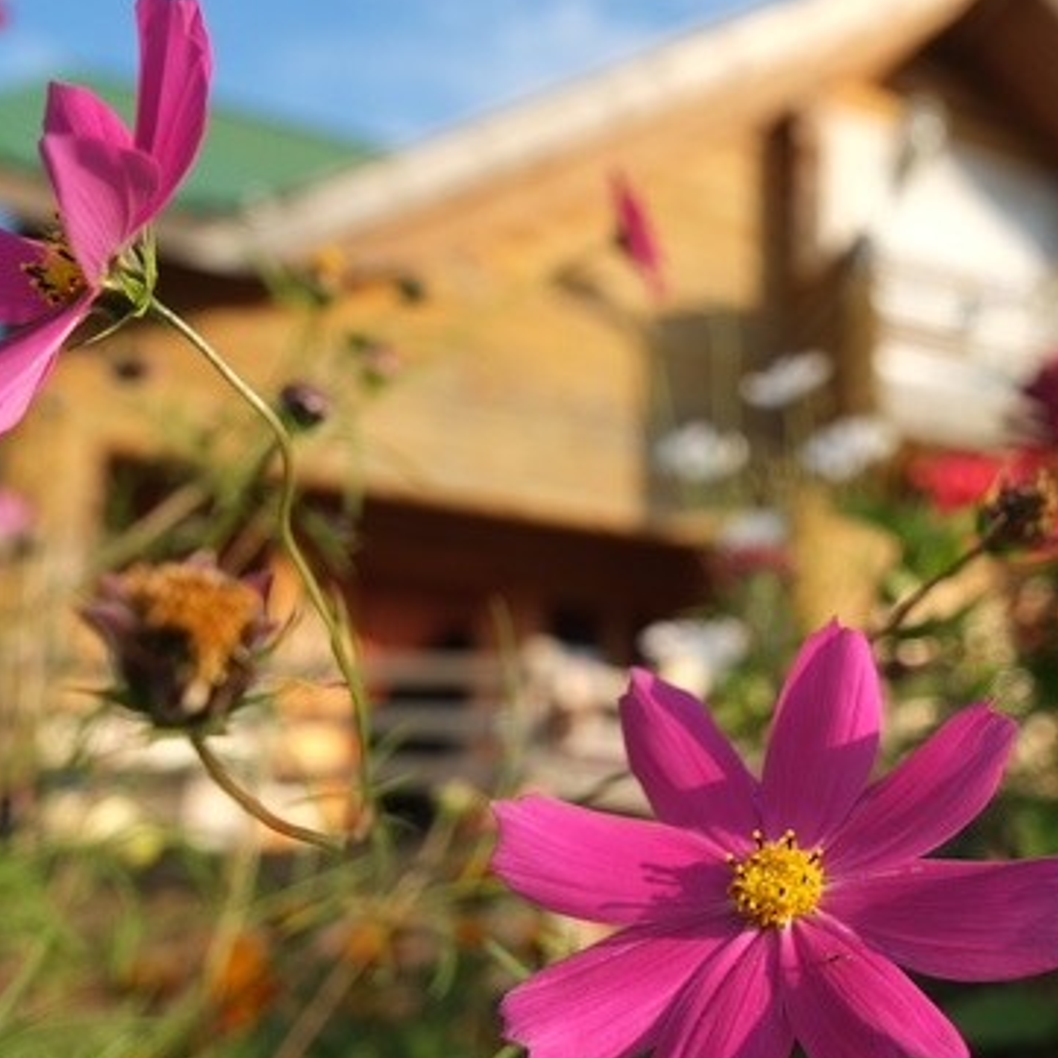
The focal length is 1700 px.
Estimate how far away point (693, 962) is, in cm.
23.7
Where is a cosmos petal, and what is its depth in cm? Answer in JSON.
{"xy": [968, 915], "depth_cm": 22.8}
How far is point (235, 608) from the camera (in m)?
0.270
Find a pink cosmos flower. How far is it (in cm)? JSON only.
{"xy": [775, 901], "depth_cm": 23.6}
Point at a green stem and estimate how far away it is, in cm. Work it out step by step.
Pixel: (294, 546)
Endpoints: (159, 300), (364, 816)
Apparent span = √((364 − 159)² + (816 − 300)²) = 555 px
Actual span ≈ 7.6 cm
Depth = focal length × actual span ÷ apparent span = 1700 × 7.6 ÷ 555 = 23.3 cm
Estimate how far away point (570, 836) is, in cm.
23.0
